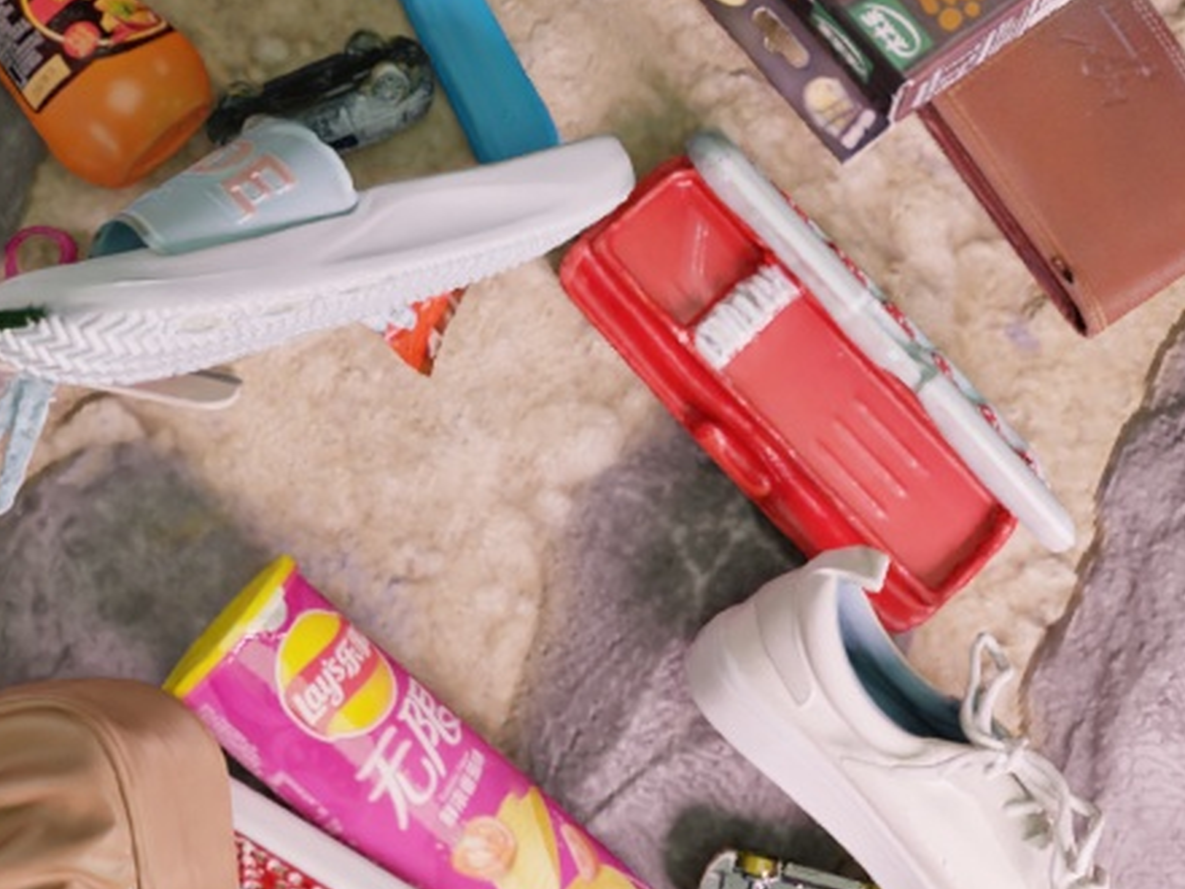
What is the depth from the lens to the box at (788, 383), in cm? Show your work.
Opposite edges: (628, 197), (983, 571)
Real size parallel to the image plane ≈ 19.2 cm
Size in the image = √((983 - 628)² + (571 - 197)²) = 516 px
Focal length ≈ 2470 px
Distance = focal length · real size / size in the image = 2470 · 19.2 / 516 = 91.9 cm
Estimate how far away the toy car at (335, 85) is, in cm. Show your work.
Opposite edges: (214, 143), (420, 44)
Real size parallel to the image plane ≈ 8.7 cm
Size in the image = √((420 - 214)² + (143 - 44)²) = 229 px
Distance = focal length · real size / size in the image = 2470 · 8.7 / 229 = 93.8 cm
